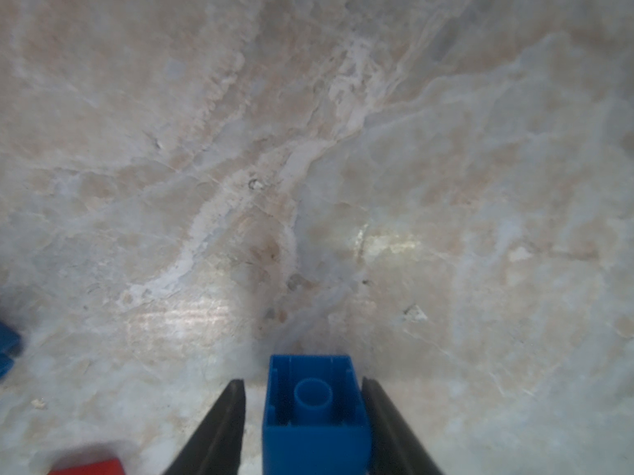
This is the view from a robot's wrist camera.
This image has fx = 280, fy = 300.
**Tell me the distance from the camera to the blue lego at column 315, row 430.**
3.1in

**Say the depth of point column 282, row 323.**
4.1in

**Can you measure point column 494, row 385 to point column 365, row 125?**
4.4in

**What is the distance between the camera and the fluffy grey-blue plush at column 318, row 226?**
I'd need a view that shows the fluffy grey-blue plush, and this one doesn't.

